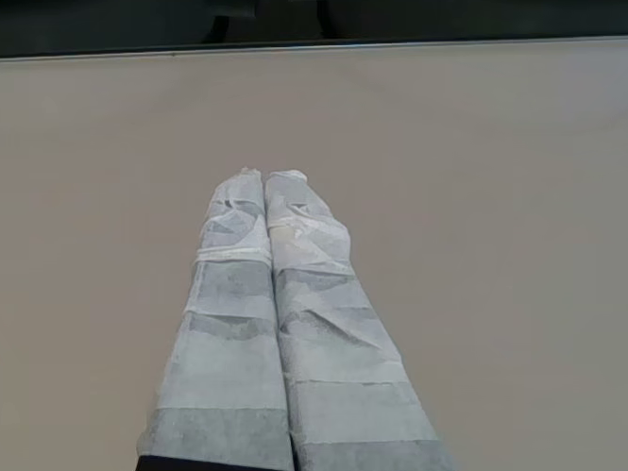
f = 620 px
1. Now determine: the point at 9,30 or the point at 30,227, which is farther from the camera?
the point at 9,30
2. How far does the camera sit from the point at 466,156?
about 321 mm
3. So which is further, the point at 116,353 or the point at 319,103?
the point at 319,103
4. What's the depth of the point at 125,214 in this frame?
about 280 mm
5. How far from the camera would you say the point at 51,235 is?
about 269 mm
